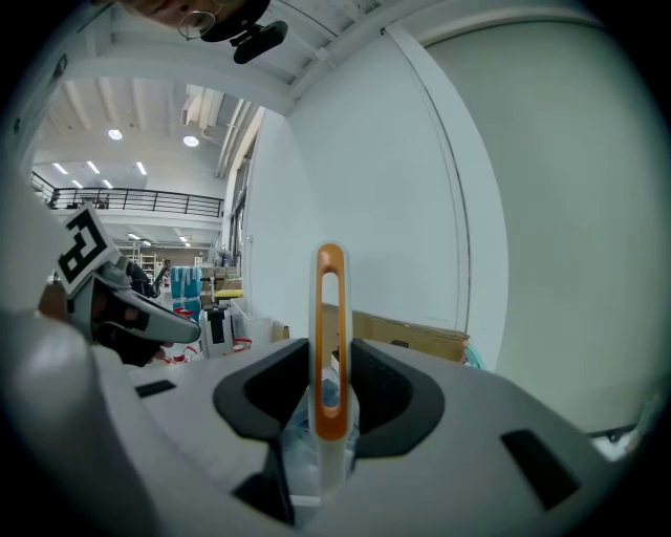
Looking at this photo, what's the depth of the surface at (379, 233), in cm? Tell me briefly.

The camera is separated from the surface at (379, 233) by 53.9 cm.

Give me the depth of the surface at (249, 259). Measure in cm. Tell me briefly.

From the lens, the surface at (249, 259) is about 172.1 cm away.

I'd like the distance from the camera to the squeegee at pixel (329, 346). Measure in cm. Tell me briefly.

The squeegee at pixel (329, 346) has a depth from the camera of 67.1 cm.

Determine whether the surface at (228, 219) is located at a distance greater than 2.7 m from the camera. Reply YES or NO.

YES

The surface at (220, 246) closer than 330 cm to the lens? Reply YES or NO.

NO

